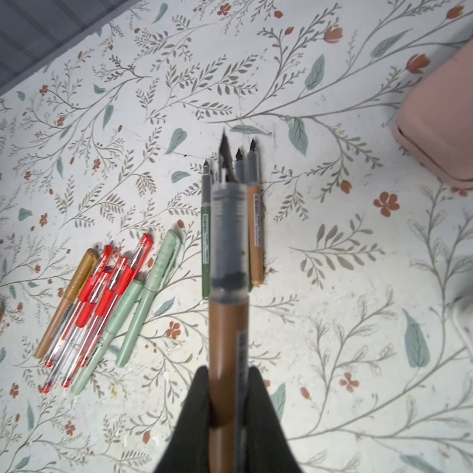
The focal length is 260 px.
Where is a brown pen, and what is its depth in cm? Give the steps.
Position in the image: (89, 260)
Endpoints: (35, 357), (94, 250)
Span in the image = √((94 − 35)² + (357 − 250)²) = 122 px
Actual span ≈ 14.0 cm
Distance from the camera = focal length × actual span / span in the image = 260 × 14.0 / 122 = 29.8 cm
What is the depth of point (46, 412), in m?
0.30
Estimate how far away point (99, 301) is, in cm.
29.0
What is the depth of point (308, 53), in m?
0.24
